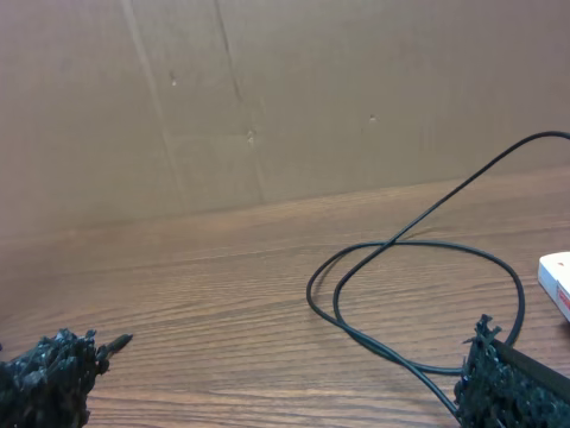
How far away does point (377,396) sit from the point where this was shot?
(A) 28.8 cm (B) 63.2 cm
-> (A) 28.8 cm
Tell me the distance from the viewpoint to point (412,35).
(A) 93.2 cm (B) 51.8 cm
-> (B) 51.8 cm
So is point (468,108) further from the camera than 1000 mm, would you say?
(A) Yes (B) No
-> (B) No
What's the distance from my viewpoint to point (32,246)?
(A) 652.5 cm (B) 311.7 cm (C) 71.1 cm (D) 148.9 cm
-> (C) 71.1 cm
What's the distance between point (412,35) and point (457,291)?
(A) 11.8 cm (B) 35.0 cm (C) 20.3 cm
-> (B) 35.0 cm
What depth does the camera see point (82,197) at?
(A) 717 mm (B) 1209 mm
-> (A) 717 mm
